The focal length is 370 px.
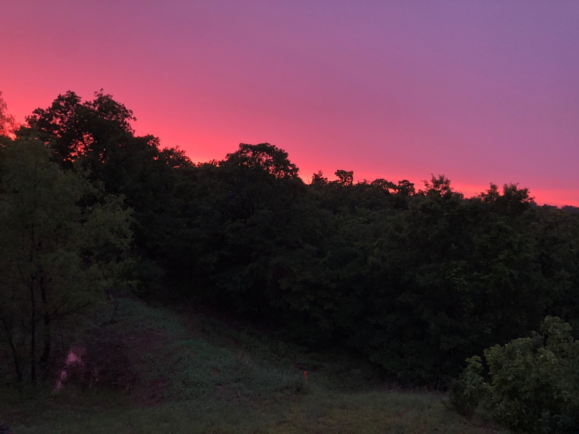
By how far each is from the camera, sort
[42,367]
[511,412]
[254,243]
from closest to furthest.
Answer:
[511,412], [42,367], [254,243]

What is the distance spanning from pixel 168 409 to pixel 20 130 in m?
11.0

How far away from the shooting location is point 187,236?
31.4 meters

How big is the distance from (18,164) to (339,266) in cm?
2383

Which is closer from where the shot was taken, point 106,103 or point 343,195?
point 106,103

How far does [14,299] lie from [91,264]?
127 inches

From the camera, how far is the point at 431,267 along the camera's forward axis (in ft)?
72.5

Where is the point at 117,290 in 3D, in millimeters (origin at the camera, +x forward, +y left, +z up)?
(27078, 12396, -5283)

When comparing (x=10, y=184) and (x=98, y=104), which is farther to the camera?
(x=98, y=104)

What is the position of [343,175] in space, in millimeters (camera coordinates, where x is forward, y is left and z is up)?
(56031, -8045, 6241)

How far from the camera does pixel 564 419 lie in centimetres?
930

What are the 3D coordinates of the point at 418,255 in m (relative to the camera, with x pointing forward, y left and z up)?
(23.66, -8.12, -2.42)

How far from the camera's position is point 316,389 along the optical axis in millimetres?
15398

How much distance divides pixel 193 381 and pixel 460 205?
1705 cm

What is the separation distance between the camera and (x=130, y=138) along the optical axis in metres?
29.5

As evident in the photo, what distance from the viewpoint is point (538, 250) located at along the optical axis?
2422cm

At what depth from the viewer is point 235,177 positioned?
29.8 metres

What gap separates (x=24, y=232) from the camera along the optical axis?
1266cm

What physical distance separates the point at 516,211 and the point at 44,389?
2537 cm

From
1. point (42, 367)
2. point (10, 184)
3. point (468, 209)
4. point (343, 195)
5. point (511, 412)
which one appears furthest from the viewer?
point (343, 195)

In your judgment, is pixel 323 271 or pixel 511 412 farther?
pixel 323 271

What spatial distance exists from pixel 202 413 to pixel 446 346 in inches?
576

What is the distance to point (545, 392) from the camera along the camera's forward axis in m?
9.93
